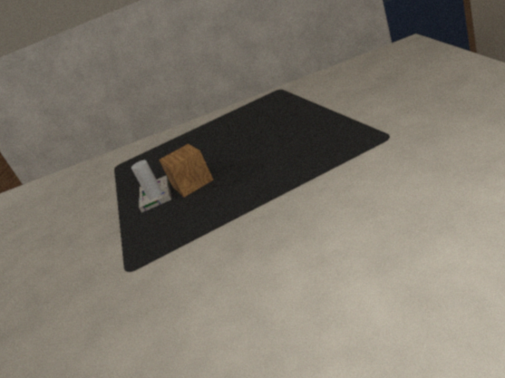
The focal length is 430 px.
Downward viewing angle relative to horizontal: 28°
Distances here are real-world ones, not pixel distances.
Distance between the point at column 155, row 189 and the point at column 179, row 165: 0.055 m
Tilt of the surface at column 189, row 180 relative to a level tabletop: 90°
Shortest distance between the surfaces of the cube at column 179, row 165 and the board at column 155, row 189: 0.005 m
